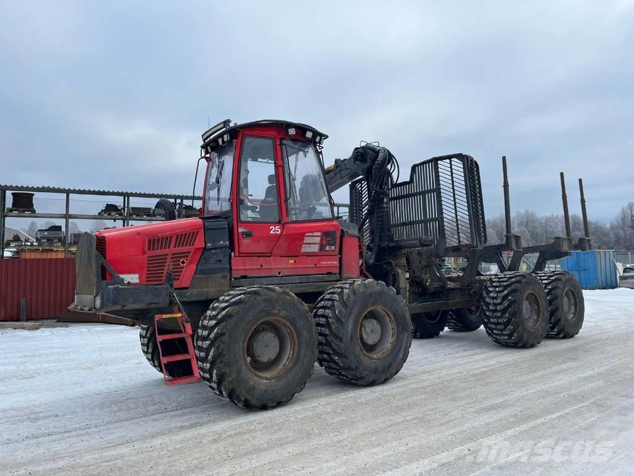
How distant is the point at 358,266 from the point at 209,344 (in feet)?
9.87

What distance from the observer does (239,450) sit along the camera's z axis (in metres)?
4.19

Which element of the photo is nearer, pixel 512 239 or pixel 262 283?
pixel 262 283

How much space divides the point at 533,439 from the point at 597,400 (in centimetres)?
166

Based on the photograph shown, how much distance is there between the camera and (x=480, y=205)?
10.0 m

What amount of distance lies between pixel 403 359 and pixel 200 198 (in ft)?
12.0

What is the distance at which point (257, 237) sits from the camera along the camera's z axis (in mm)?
6031

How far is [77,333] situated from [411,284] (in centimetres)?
843

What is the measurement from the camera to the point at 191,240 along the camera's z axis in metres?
5.74

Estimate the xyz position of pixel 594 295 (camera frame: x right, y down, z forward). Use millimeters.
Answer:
(12183, 2540, 21891)

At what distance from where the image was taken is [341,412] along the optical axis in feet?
17.2

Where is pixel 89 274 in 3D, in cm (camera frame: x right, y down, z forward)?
(-246, 40, 540)

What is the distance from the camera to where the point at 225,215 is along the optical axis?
614cm

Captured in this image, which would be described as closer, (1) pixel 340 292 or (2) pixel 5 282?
(1) pixel 340 292

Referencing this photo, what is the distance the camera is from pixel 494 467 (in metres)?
3.76

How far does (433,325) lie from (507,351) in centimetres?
204

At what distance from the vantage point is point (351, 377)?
20.2 ft

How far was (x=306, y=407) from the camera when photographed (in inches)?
215

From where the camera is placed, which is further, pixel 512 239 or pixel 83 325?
pixel 83 325

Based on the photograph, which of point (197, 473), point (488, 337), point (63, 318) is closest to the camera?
point (197, 473)

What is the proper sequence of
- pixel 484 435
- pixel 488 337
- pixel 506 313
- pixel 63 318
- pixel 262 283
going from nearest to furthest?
pixel 484 435 → pixel 262 283 → pixel 506 313 → pixel 488 337 → pixel 63 318

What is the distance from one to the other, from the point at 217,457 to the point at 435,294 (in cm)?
628

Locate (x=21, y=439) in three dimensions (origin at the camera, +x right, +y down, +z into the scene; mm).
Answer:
(-2738, 1866, 4621)
